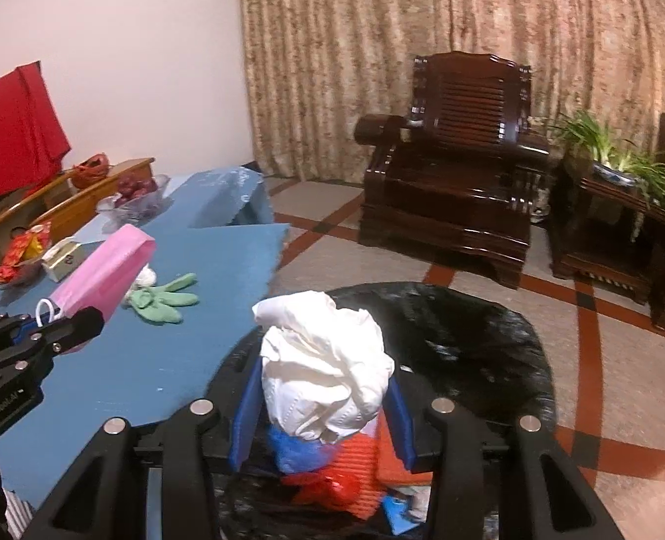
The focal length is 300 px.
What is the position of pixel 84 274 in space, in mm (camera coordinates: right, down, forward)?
(-144, 2, 132)

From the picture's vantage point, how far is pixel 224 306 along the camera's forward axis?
435mm

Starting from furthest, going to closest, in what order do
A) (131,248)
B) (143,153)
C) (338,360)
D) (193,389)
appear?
(143,153) > (193,389) > (131,248) > (338,360)

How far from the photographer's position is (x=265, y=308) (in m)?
0.112

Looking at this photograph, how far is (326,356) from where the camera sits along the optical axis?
3.67 inches

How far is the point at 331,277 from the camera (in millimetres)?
1333

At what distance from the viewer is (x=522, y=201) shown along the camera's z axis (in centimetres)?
100.0

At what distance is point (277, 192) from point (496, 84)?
5.812 ft

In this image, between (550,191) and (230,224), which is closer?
(230,224)

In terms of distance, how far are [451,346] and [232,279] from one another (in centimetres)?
35.6

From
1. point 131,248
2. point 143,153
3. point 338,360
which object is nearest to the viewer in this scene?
point 338,360

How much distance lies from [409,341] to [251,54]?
9.150 ft

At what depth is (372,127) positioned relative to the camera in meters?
1.208

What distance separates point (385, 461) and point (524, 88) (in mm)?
1756

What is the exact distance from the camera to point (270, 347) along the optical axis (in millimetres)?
99

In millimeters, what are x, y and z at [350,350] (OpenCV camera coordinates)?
(6, 25, 92)

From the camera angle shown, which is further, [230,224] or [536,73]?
[536,73]

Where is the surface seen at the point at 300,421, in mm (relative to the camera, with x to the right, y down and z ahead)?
(-10, 51, 92)

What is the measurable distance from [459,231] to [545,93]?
1.123m

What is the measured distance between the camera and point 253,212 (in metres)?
1.201

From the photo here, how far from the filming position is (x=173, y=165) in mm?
1973

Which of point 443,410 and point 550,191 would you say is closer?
point 443,410

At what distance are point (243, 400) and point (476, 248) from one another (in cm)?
127.3
